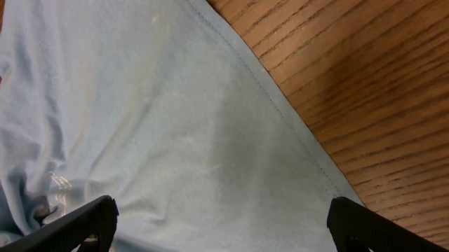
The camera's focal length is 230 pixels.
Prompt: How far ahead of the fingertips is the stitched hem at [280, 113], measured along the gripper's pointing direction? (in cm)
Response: 7.6

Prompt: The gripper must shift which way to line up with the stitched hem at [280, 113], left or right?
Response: right

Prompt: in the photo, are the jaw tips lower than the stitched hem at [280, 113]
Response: yes

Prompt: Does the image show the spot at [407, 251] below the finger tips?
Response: yes

